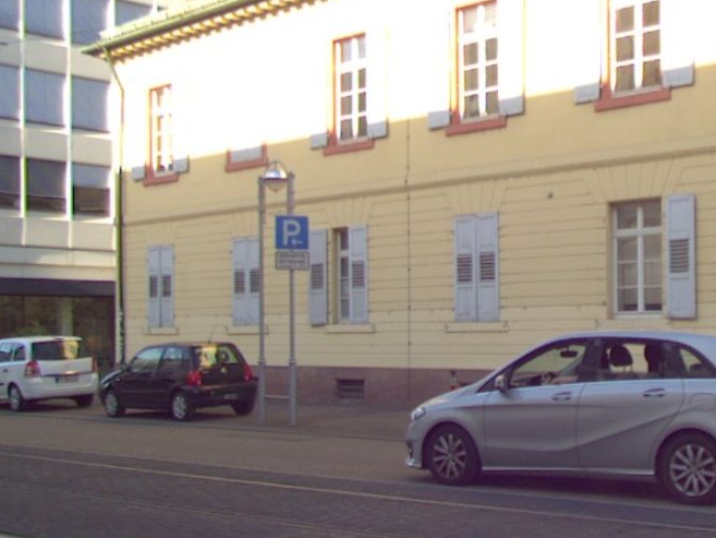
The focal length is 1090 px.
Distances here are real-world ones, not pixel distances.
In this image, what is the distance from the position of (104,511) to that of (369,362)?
542 inches

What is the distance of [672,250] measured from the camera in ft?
57.9

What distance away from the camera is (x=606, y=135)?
18811 mm

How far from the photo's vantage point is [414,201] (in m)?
22.1

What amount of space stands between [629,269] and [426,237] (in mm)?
4436

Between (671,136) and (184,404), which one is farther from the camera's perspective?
(184,404)

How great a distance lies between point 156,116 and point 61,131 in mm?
15185

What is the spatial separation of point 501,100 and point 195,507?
55.1 ft

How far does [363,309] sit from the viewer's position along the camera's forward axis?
2308cm

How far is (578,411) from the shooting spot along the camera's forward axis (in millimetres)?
9921

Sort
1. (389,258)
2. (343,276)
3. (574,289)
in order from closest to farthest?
(574,289)
(389,258)
(343,276)

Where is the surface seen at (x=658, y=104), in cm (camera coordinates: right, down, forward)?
(510, -271, 1805)

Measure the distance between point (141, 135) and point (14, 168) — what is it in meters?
14.5

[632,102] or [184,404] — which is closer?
[632,102]

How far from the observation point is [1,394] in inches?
1000

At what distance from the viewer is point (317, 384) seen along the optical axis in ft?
78.7

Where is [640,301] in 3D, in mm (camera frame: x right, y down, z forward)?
(4910, 549, 18421)

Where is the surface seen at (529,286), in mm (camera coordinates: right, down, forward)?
(3192, 317, 19900)

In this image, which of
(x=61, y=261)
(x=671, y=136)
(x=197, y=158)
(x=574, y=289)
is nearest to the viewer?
(x=671, y=136)

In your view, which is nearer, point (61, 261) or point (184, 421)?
point (184, 421)

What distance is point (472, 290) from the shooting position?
20.9 metres

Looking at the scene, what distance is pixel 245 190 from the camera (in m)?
26.1

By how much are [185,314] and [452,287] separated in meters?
8.83
